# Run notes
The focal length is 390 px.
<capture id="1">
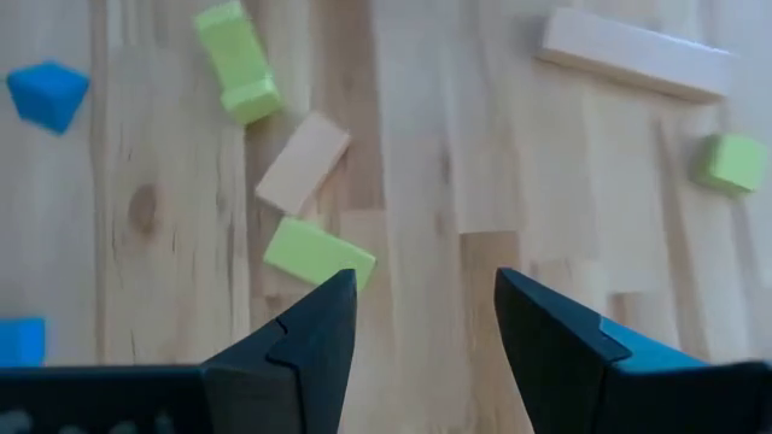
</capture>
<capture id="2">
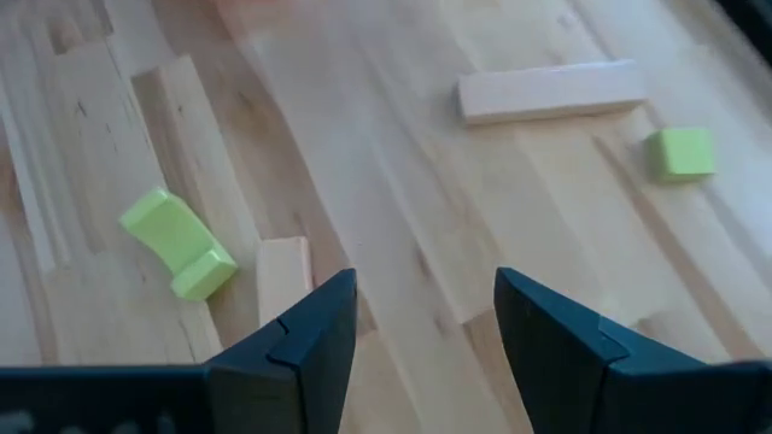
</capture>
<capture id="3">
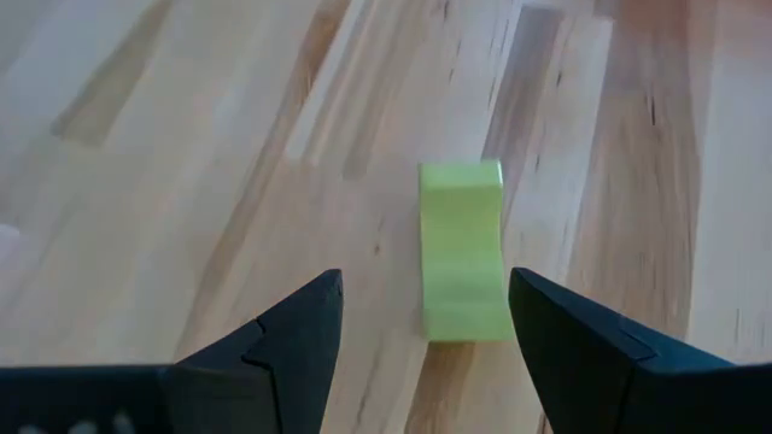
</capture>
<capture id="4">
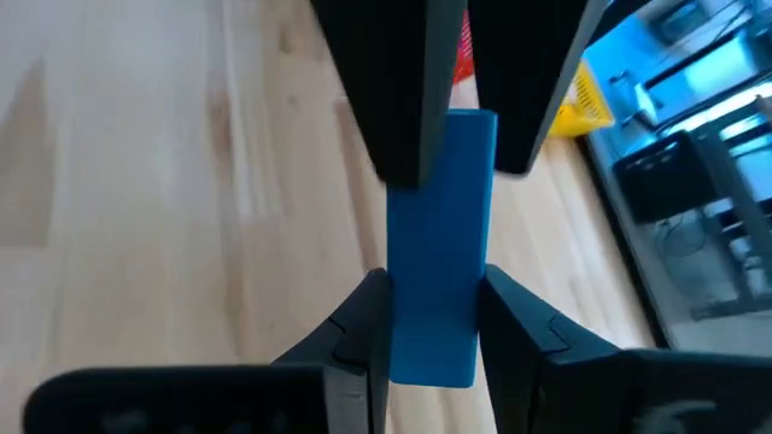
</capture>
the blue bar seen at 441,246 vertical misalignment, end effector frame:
Up: 16 mm
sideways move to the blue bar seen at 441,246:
Right: 1 mm
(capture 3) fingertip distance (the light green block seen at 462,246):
38 mm
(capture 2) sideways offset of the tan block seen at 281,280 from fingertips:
Left: 76 mm
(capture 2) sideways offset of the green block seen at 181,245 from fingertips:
Left: 136 mm
